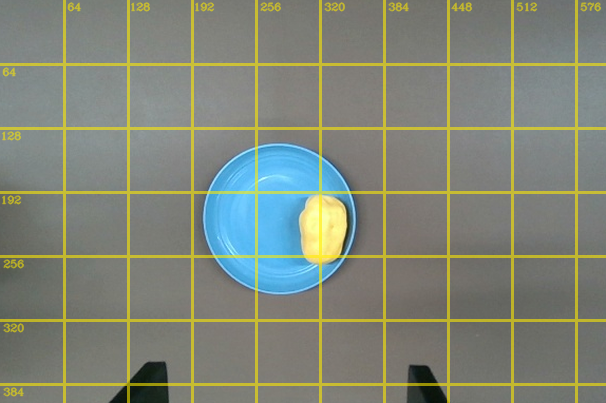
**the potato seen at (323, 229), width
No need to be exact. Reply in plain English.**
Maybe 6 cm.

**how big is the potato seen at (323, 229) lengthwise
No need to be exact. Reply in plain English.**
Estimated 9 cm.

